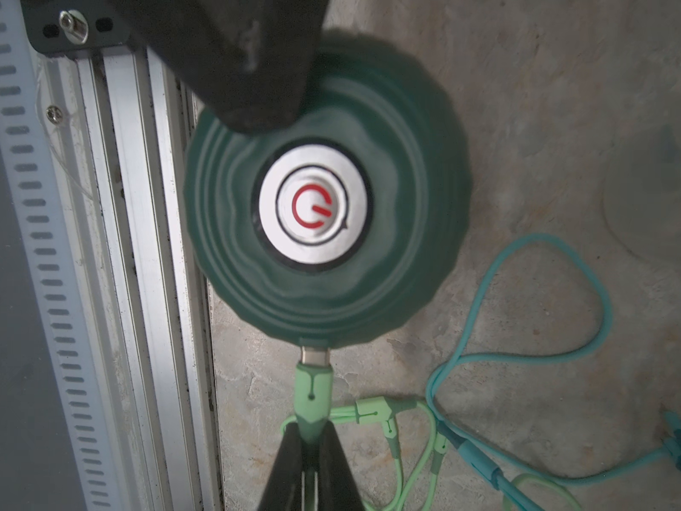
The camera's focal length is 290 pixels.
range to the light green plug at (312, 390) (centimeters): 7.9
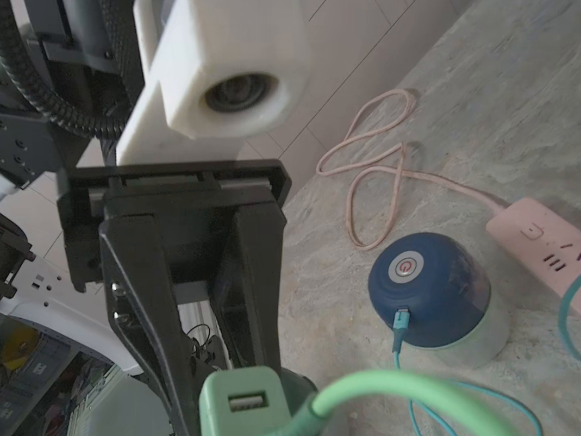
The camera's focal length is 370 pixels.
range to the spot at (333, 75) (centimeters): 74.8
